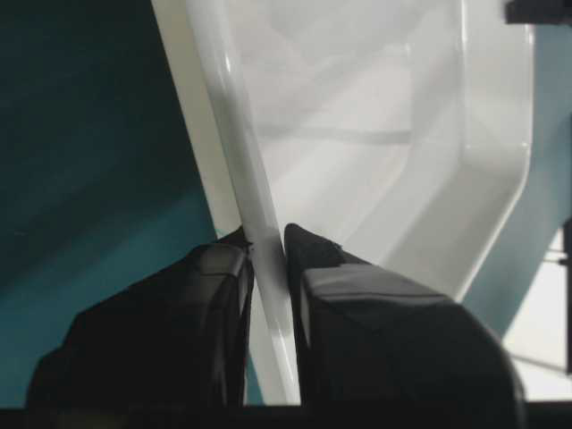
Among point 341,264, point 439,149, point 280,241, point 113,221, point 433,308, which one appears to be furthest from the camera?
point 439,149

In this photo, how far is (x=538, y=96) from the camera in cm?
50.3

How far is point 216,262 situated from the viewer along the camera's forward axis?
0.122 metres

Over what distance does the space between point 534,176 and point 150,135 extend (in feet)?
1.479

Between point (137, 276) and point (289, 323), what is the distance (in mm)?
62

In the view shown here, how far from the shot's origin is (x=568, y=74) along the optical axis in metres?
0.572

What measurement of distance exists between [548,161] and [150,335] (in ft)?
1.849

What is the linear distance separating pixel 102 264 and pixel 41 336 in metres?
0.027

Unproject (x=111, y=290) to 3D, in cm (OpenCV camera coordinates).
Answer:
(-5.2, 2.5, 18.2)

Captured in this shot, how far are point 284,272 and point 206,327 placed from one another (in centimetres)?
6.2

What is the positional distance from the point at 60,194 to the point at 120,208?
0.84 inches

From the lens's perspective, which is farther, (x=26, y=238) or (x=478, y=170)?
(x=478, y=170)

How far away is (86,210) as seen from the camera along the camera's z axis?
0.561 ft

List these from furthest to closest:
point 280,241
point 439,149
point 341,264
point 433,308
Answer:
1. point 439,149
2. point 280,241
3. point 341,264
4. point 433,308

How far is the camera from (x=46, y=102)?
0.157m

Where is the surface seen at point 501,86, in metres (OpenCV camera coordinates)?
(0.141, -0.078, 0.353)

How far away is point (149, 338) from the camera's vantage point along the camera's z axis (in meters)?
0.085

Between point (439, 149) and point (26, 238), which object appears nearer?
point (26, 238)

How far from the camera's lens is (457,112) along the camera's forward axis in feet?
1.160

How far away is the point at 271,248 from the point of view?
5.72 inches

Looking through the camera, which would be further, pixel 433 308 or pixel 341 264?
pixel 341 264

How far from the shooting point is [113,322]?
0.289ft

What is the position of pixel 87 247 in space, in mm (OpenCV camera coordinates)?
(-57, 11, 173)
